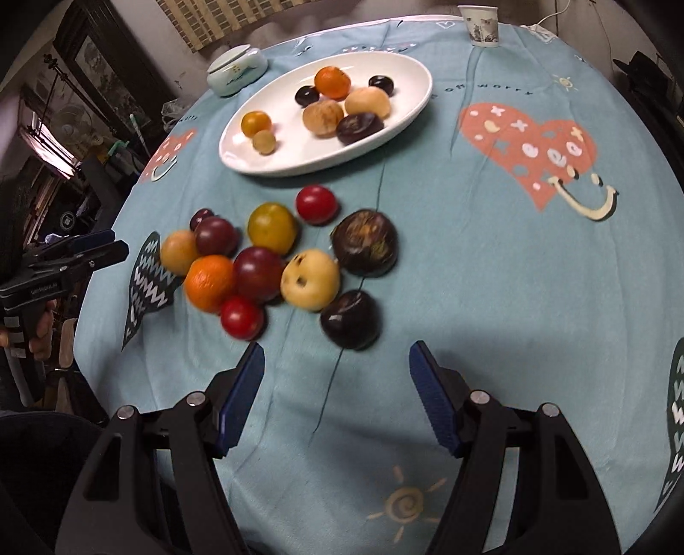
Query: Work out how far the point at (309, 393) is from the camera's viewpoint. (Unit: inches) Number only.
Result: 6.1
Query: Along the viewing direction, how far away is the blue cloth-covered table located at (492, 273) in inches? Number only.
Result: 5.8
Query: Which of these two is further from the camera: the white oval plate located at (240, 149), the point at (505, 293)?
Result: white oval plate located at (240, 149)
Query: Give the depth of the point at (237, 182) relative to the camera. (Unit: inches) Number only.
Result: 10.2
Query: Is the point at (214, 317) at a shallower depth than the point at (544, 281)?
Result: no
